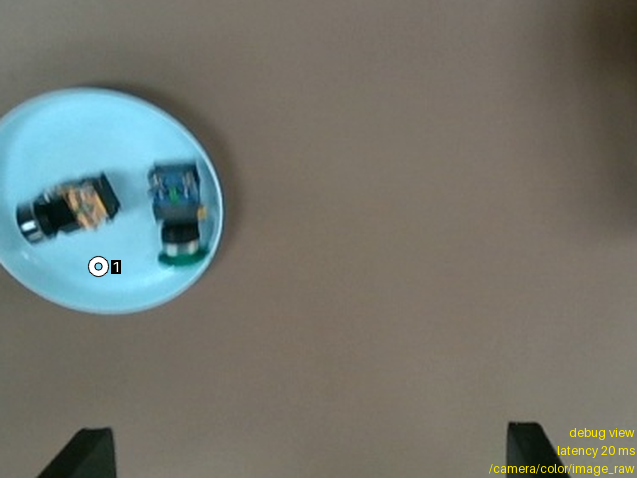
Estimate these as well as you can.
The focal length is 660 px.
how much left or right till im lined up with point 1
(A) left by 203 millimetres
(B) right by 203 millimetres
A
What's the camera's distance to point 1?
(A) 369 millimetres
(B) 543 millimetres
B
